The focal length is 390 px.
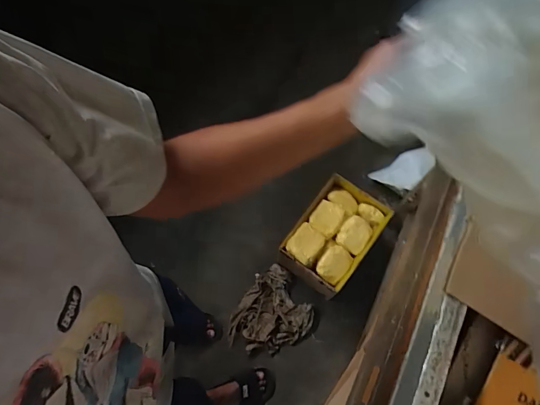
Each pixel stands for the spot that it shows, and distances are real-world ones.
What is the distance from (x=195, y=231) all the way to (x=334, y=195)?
0.591 m

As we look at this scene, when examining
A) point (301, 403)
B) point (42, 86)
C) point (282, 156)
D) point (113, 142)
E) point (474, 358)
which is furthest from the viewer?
point (301, 403)

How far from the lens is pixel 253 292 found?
149.4cm

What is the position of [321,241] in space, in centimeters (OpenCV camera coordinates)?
(17.5, 13.2, 134.0)

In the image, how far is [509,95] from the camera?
357 millimetres

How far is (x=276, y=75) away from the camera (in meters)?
1.633

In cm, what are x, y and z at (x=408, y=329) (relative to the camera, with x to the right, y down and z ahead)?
(23.2, 21.2, 65.6)

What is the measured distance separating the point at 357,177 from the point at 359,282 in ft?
1.507

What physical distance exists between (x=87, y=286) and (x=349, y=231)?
1.131 m

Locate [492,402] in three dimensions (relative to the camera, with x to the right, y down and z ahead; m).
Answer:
(0.329, 0.297, 0.580)

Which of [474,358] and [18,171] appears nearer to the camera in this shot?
[18,171]

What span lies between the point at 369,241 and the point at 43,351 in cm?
121.6

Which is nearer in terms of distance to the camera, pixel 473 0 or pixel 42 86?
pixel 42 86

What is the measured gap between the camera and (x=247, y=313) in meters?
1.460

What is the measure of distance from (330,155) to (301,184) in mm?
169

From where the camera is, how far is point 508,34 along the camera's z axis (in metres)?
0.326

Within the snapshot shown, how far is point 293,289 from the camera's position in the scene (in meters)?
1.478

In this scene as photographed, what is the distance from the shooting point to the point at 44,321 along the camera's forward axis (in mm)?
273

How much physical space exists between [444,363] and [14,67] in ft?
1.885

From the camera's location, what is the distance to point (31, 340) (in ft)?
0.860

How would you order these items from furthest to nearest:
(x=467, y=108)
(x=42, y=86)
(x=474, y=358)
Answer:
1. (x=474, y=358)
2. (x=467, y=108)
3. (x=42, y=86)

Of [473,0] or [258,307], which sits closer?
[473,0]

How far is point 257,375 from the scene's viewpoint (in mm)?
1368
